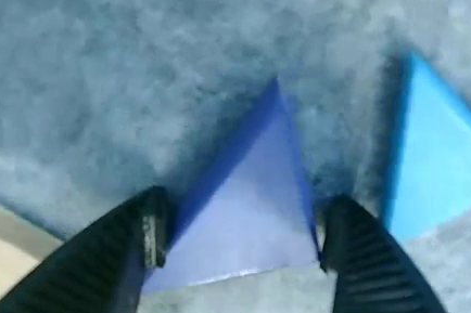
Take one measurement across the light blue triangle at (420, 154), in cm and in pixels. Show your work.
Actual size ≈ 2.6 cm
Edges: (382, 190), (470, 109)
Size in the image = sqrt((470 - 382)^2 + (190 - 109)^2) = 120 px
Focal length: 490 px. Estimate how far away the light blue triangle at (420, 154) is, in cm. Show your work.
Depth = focal length * actual size / size in the image = 490 * 2.6 / 120 = 10.6 cm
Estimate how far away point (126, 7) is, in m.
0.093
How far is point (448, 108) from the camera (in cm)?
9.2
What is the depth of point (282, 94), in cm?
9.9
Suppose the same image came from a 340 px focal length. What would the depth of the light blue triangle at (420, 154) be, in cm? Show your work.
Depth = focal length * actual size / size in the image = 340 * 2.6 / 120 = 7.4 cm
